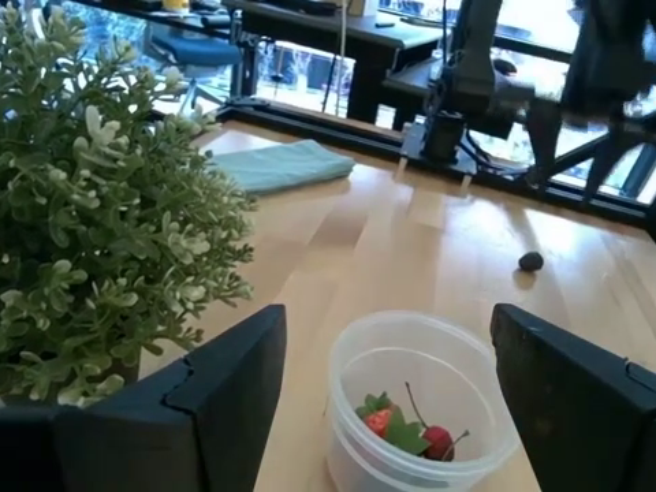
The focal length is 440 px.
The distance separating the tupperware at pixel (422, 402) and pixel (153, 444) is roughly 27.1 cm.
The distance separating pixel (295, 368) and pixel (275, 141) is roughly 47.5 cm.
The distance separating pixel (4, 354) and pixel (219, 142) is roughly 54.6 cm.
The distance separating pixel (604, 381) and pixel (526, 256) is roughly 48.4 cm.
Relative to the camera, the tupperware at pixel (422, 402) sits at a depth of 29.3 cm.
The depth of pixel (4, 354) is 17.0 cm.
